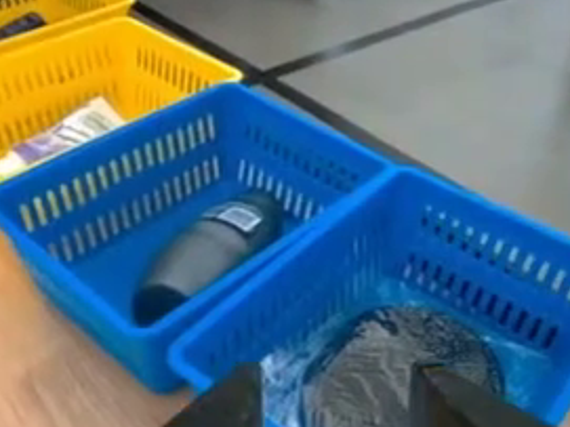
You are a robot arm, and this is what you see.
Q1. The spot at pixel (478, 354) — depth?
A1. The camera is 292 millimetres from the spot at pixel (478, 354).

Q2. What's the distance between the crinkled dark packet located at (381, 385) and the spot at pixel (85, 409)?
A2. Around 125 millimetres, point to point.

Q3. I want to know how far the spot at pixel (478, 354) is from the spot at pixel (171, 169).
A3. Approximately 182 millimetres.

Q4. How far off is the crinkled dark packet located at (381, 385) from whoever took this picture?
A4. That's 280 millimetres.

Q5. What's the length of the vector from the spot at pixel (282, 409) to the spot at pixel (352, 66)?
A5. ~2236 millimetres

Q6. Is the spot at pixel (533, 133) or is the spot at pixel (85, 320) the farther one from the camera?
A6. That's the spot at pixel (533, 133).

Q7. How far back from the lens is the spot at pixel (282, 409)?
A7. Somewhere near 272 millimetres.

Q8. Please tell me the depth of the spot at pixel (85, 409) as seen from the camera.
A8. 275 millimetres, roughly.

